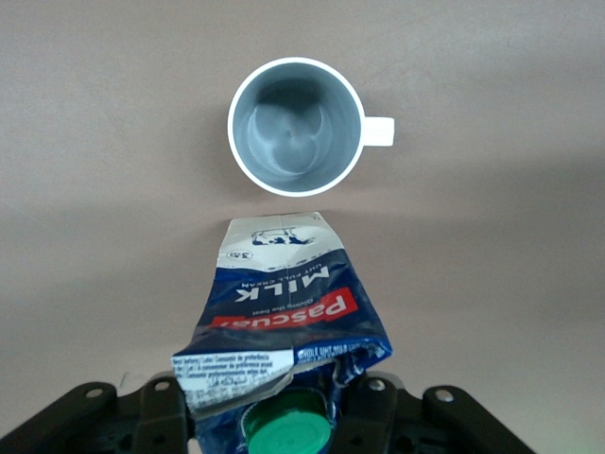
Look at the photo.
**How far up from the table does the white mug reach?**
91 millimeters

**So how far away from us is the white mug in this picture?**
303 millimeters

